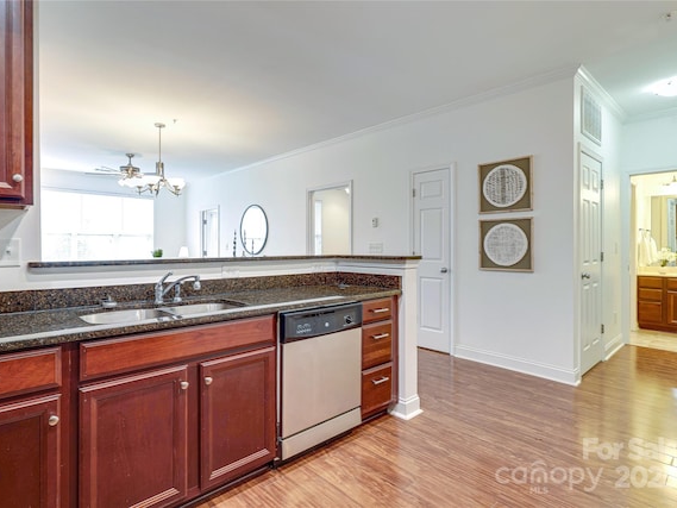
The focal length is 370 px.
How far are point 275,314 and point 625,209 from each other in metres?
4.59

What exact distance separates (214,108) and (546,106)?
327cm

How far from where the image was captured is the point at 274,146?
5.65m

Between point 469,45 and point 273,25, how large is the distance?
1.45m

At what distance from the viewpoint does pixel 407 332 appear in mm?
2588

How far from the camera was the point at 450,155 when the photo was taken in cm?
403

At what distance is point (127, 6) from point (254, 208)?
4637 millimetres

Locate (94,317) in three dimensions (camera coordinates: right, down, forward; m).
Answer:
(-1.16, 0.30, 1.73)

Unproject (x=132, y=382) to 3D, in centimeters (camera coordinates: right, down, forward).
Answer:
(-81, 51, 144)

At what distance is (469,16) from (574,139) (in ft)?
4.88

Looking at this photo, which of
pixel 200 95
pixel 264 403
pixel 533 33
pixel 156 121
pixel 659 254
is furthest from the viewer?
pixel 659 254

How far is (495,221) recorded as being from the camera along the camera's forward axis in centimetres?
369

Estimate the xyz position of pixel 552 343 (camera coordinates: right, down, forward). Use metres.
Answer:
(1.88, 0.79, 3.35)

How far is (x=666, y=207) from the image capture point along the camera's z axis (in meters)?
5.67

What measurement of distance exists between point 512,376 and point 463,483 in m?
1.80

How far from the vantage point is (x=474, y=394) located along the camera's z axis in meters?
3.02

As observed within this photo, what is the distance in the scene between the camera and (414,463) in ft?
6.77

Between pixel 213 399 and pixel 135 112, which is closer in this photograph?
pixel 213 399

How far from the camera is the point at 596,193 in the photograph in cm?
378

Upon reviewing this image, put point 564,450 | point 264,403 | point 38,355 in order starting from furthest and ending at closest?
point 564,450, point 264,403, point 38,355

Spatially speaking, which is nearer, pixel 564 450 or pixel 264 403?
pixel 264 403

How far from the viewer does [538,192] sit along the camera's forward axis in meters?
3.43

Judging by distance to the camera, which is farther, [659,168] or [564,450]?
[659,168]
